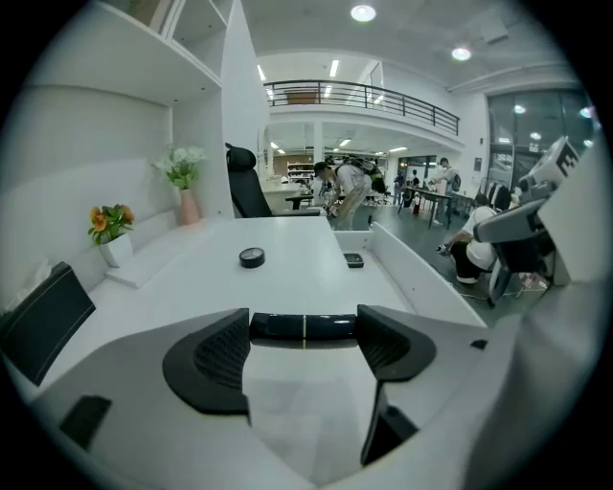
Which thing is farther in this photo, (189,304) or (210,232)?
(210,232)

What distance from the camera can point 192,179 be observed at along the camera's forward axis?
16.23 inches

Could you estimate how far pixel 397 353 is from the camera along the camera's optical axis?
57 mm

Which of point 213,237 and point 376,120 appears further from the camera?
point 376,120

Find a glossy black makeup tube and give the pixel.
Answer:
(305, 327)

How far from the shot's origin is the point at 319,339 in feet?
0.302

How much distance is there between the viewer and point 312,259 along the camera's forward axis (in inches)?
10.76

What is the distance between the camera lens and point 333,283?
0.693ft

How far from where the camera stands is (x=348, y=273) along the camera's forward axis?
0.764ft

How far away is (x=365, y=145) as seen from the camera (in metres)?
4.076

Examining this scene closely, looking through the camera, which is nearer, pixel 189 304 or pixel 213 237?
pixel 189 304

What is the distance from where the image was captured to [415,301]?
0.288 m

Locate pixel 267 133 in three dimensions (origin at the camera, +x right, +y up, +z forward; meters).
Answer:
(-0.510, 1.487, 1.681)

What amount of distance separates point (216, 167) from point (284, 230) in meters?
0.353

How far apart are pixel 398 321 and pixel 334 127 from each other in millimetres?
4948

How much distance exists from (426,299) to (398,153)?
5.878m

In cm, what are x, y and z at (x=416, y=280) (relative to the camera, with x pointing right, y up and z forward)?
(27.2, -9.8, 29.3)

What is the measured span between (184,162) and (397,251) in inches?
27.80
